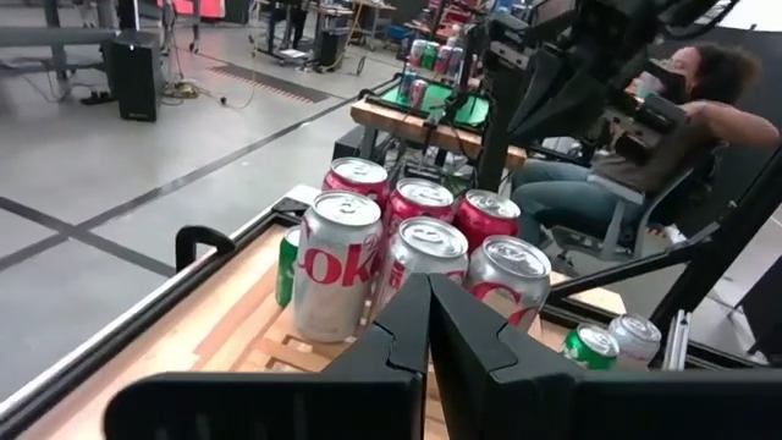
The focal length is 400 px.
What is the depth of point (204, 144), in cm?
295.6
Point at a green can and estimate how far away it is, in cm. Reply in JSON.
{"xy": [590, 348], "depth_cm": 50.1}
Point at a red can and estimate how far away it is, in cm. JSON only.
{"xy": [486, 214], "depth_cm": 35.8}
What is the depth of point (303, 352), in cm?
33.5
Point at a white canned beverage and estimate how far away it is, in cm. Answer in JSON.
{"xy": [340, 221], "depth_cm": 29.1}
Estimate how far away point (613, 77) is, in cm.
32.7
